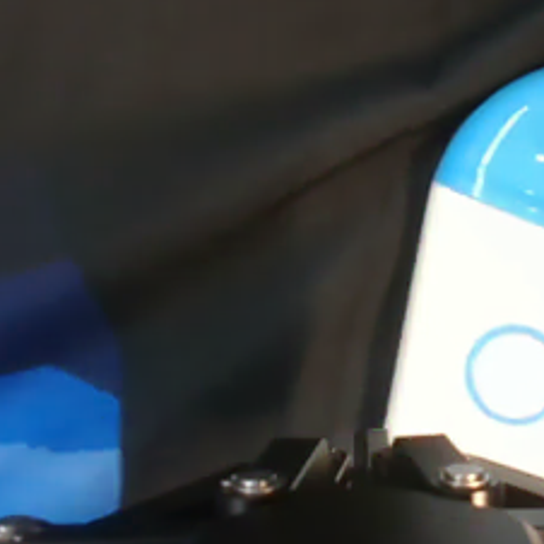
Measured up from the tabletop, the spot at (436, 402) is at 2 centimetres.
